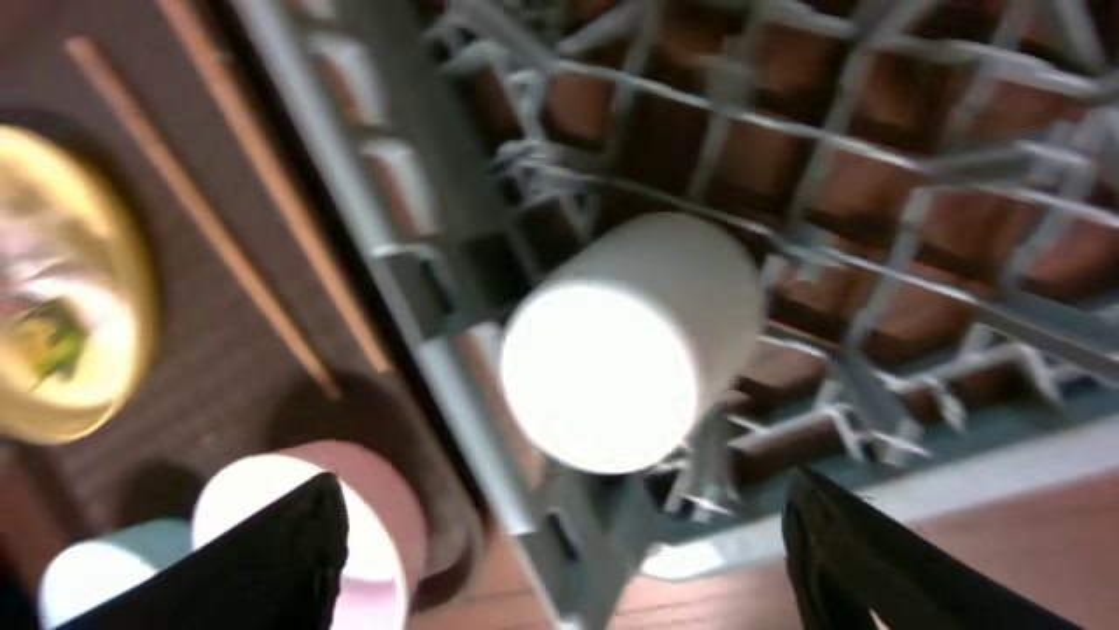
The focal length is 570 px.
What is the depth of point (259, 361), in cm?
31.2
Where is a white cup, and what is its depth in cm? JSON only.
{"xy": [632, 335], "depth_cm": 14.3}
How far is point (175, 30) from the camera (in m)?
0.28
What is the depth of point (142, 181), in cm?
31.0
